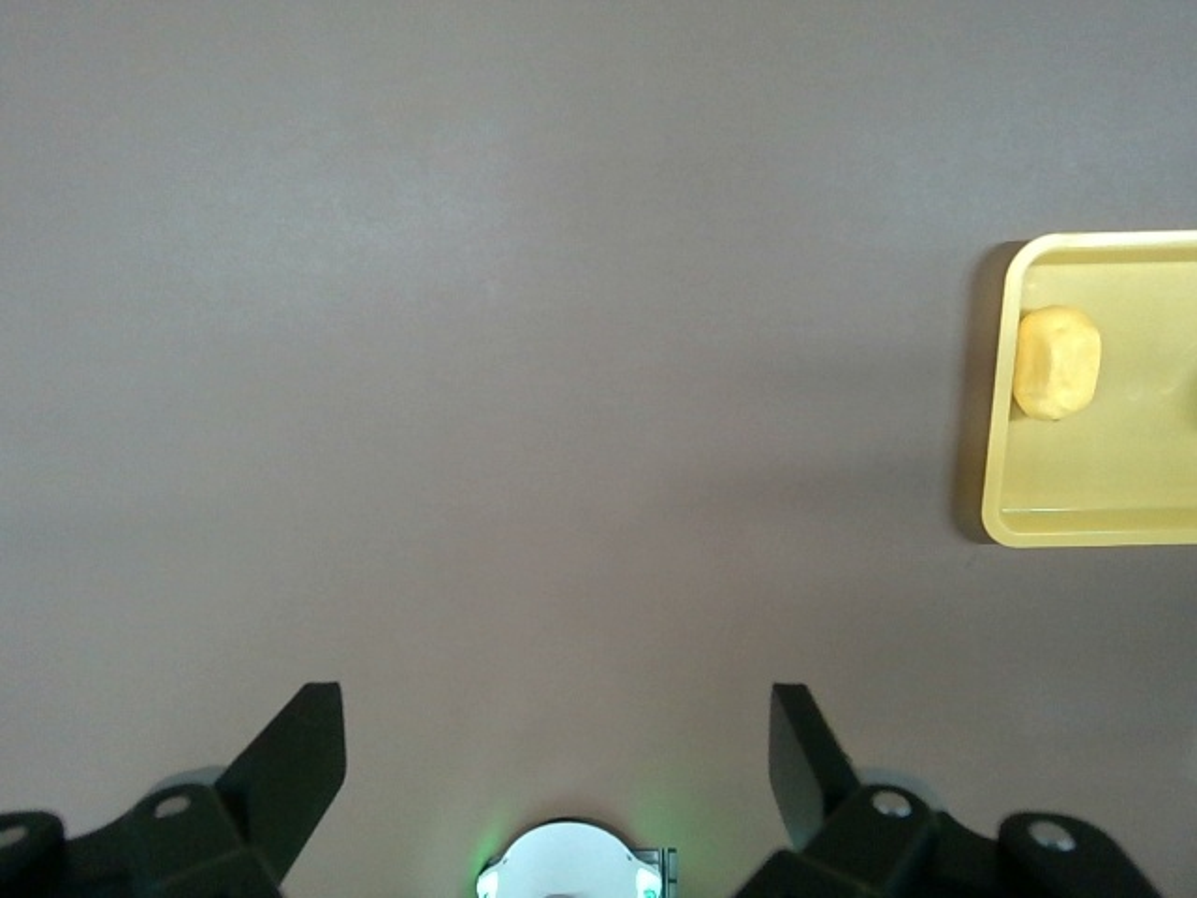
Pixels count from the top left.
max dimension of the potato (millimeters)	92
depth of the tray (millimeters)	633
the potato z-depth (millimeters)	583
